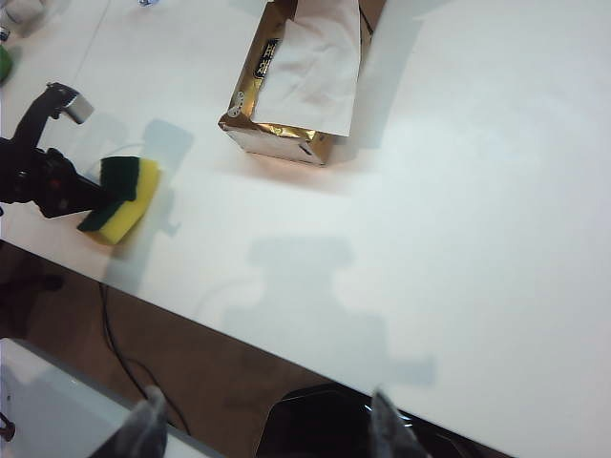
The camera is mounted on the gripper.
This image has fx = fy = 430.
Question: Which one is deeper in the image, the spot at (268,290) or the spot at (96,62)?
Answer: The spot at (96,62) is the farther one.

Question: In three-dimensional space, how far apart are the spot at (288,66) and the spot at (268,290)? Report lengths in meters.
Answer: 0.200 m or so.

Question: Camera distance of the spot at (274,307)? Report lengths in meters.
Answer: The spot at (274,307) sits about 0.389 m away.

Question: i need the depth for the spot at (288,66)
Report lengths in meters.
Answer: Approximately 0.378 m.

